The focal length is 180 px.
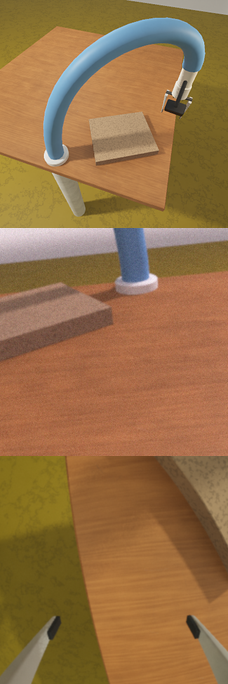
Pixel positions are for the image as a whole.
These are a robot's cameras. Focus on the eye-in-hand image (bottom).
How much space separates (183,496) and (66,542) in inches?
34.87

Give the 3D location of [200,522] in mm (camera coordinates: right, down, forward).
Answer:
(80, -46, 156)

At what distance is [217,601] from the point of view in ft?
0.580

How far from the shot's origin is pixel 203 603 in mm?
178

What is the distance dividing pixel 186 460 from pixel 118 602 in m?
0.142

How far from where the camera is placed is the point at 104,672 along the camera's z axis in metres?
1.222

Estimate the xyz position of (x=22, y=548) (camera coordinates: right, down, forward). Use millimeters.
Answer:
(-544, -131, 988)

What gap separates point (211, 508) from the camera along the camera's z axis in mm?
122

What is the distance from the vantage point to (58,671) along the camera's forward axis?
1.245 meters

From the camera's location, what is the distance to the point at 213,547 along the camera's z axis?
0.161 m

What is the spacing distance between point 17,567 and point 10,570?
0.059 meters

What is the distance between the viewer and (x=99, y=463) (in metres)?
0.145

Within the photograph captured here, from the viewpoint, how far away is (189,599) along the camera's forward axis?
6.97 inches

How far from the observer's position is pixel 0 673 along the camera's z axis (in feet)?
4.322

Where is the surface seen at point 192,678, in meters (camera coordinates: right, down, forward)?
(0.111, 0.154, 0.211)
